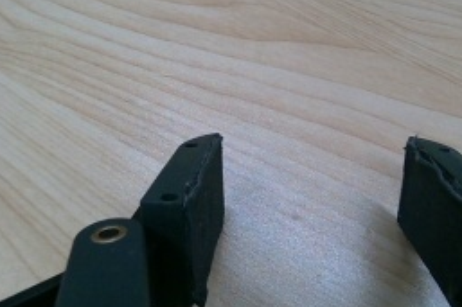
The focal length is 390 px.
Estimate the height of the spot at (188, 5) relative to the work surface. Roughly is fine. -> Its height is 0cm.
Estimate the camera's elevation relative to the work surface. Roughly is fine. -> The camera is at 10cm.
